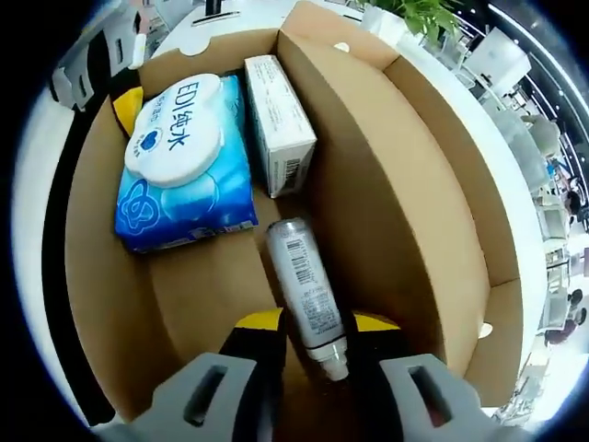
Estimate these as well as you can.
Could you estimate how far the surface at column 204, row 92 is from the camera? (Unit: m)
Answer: 0.104
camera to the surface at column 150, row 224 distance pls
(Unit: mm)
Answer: 85
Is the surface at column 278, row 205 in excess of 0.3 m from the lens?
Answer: No.
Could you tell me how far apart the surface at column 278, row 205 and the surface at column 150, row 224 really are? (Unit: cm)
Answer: 9.8
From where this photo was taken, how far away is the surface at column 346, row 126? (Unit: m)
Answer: 0.088
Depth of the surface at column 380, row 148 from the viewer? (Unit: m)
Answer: 0.083
